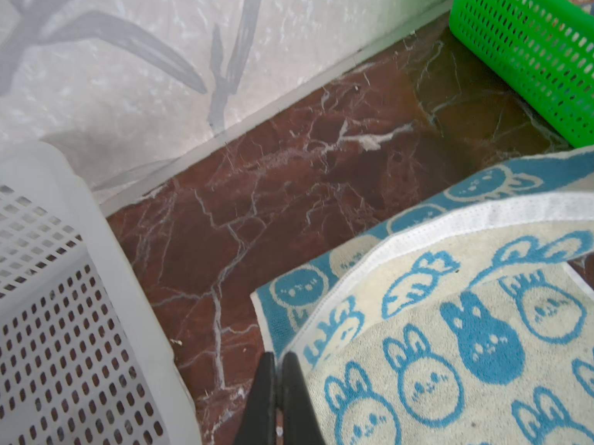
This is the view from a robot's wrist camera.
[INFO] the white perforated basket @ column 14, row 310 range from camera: 0.24 m
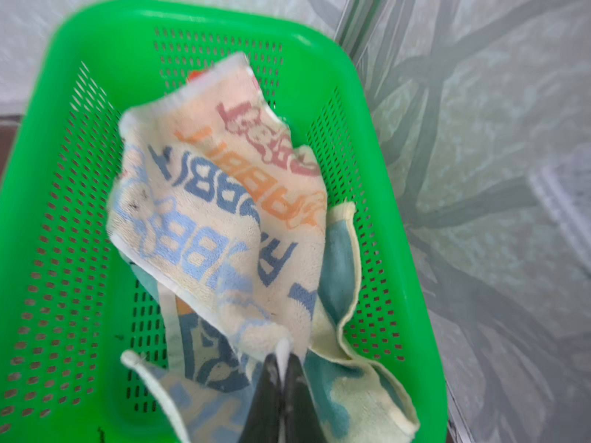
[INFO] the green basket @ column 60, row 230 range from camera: 0.16 m
